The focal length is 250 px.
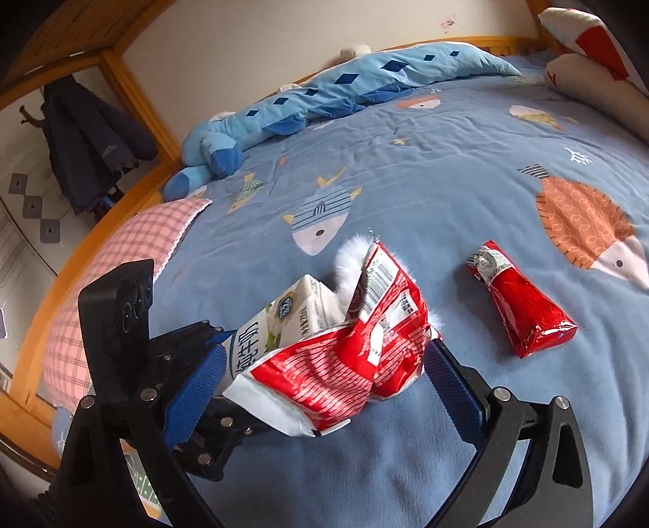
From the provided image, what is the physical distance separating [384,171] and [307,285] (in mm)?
282

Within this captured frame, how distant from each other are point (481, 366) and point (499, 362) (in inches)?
0.49

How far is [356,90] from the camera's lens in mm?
671

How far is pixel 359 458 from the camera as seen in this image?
0.123m

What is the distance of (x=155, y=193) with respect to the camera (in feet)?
2.794

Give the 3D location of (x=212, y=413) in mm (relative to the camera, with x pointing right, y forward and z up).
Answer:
(-65, 119, -82)

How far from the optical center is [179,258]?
1.585ft

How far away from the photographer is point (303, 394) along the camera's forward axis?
0.113 metres

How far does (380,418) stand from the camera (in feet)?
0.447

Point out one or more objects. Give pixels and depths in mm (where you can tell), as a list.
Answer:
- smaller red wrapper [519, 305]: 120 mm
- crumpled red snack bag [345, 358]: 110 mm
- long blue plush toy [325, 94]: 705 mm
- pink checked pillow [122, 260]

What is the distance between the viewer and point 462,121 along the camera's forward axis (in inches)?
15.10

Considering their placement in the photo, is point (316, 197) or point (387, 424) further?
point (316, 197)

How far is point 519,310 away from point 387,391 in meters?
0.097

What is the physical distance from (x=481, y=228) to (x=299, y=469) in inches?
10.01

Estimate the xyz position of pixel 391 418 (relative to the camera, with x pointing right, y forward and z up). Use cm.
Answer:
(4.3, 13.3, -9.1)

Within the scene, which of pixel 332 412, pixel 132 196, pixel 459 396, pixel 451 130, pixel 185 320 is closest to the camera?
pixel 459 396

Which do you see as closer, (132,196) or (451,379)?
(451,379)

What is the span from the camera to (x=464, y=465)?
91mm
